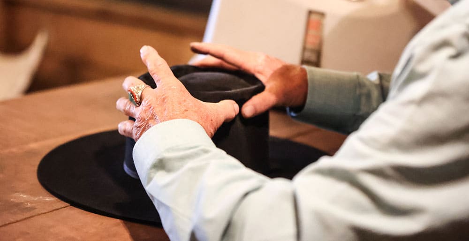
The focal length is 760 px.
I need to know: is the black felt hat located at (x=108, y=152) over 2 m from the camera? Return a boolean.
False
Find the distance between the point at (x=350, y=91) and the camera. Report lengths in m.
1.231 m or so.
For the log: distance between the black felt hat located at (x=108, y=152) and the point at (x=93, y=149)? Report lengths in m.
Close to 0.022 m.
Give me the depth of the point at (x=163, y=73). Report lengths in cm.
Its depth is about 97.3 cm.
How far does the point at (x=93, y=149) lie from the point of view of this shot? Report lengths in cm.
Estimated at 109.3 cm.
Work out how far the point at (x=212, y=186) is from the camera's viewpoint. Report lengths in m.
0.810 m.
